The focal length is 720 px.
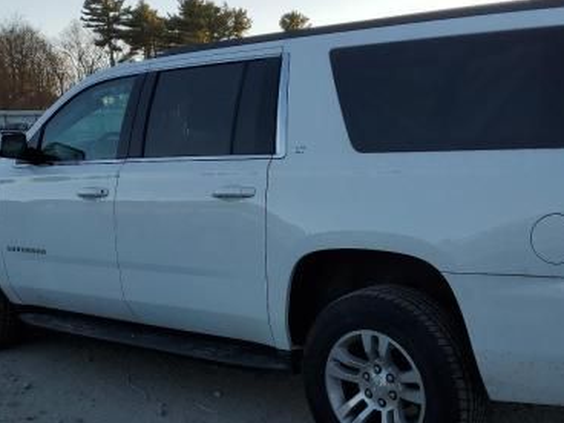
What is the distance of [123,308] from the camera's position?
167 inches

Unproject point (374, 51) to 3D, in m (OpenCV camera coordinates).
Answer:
(0.42, -0.73, 3.25)

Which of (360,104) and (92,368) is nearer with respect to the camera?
(360,104)

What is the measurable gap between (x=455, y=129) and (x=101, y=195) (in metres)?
2.16

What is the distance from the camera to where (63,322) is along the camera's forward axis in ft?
15.1

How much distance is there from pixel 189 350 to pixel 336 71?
164 cm

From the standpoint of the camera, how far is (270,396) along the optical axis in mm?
4241

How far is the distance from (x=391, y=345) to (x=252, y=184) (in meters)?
1.03

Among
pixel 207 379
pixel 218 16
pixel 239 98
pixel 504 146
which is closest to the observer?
pixel 504 146

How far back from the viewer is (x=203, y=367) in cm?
477

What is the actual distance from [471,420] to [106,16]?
70.3m

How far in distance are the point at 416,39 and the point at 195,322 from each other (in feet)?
6.15

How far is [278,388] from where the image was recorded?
14.3 ft

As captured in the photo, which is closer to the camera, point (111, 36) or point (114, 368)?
point (114, 368)

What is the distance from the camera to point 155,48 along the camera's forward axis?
6545 centimetres

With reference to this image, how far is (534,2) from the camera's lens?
283cm

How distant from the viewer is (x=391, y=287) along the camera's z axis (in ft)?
10.4

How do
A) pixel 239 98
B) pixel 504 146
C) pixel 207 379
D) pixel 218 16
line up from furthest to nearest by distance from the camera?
pixel 218 16 > pixel 207 379 > pixel 239 98 > pixel 504 146

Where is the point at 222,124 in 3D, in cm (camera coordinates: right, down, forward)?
(-31, -45, 379)

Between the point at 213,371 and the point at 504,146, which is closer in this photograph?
the point at 504,146

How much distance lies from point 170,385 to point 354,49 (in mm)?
2394

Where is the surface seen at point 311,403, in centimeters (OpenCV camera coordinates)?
(14, 90, 335)

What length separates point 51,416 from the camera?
4110mm
